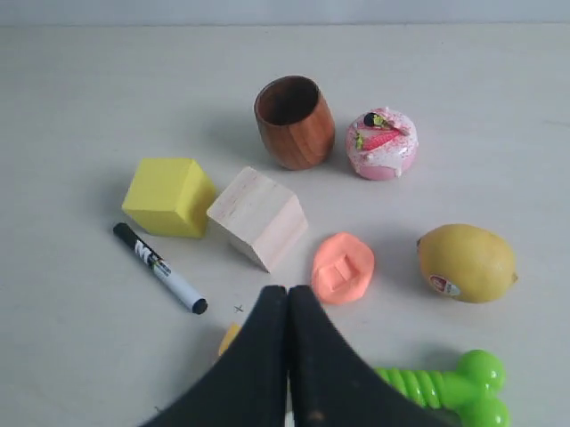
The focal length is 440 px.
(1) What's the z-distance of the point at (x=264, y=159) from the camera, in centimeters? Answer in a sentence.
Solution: The point at (x=264, y=159) sits 49.4 cm from the camera.
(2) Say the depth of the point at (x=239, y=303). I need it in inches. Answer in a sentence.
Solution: Relative to the camera, the point at (x=239, y=303) sits at a depth of 16.3 in.
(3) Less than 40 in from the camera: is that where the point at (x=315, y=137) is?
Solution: yes
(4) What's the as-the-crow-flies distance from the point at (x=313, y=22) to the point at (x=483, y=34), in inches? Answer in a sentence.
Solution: The vector from the point at (x=313, y=22) to the point at (x=483, y=34) has a length of 8.2 in.
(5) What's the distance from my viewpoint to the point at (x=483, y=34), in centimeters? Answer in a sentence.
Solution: From where the picture was taken, the point at (x=483, y=34) is about 50.0 cm away.
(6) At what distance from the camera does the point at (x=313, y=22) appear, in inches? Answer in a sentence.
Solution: Relative to the camera, the point at (x=313, y=22) sits at a depth of 22.9 in.
